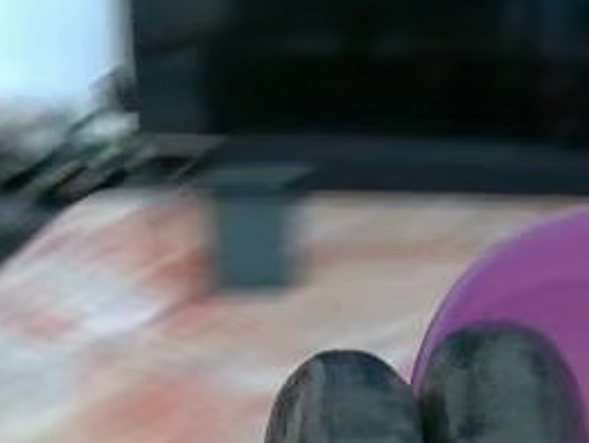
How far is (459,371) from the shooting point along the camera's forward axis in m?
0.09

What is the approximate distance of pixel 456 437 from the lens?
82 millimetres

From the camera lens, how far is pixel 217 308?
23.13 inches

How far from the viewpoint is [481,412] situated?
0.08 m

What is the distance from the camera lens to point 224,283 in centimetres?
61.7

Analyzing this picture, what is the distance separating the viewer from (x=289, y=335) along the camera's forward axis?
21.56 inches

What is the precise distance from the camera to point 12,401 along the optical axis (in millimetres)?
467

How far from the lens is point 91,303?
0.59m

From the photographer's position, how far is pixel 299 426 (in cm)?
8.8
